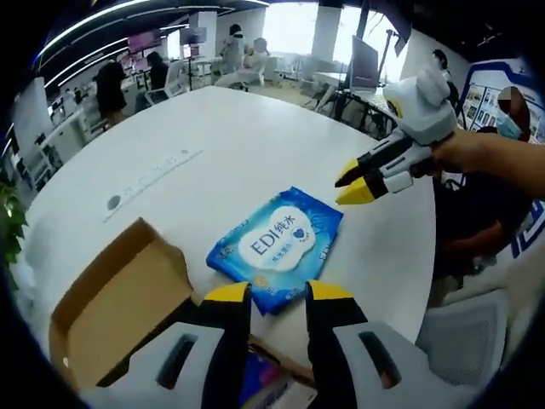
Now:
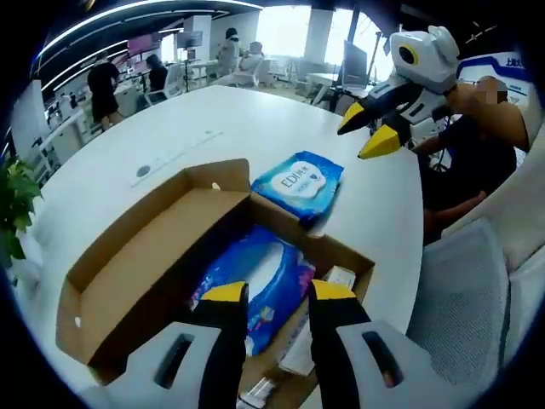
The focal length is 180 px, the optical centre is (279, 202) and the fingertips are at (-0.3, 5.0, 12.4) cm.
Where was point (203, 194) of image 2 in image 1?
[155, 260]
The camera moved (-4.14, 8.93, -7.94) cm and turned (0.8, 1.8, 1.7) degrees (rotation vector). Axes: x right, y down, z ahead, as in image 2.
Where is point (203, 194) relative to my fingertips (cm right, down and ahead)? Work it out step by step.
In image 1: (155, 260)
Lens distortion: too large to triangulate
Depth by eye ≈ 24.4 cm
Right of the camera ≈ -11.0 cm
Down from the camera ≈ -1.2 cm
Offset = (right, down, depth) − fingertips = (-11.0, -1.2, 24.4) − (-0.3, 5.0, 12.4) = (-10.7, -6.2, 12.0) cm
Would closing now pinch that exact spot? no
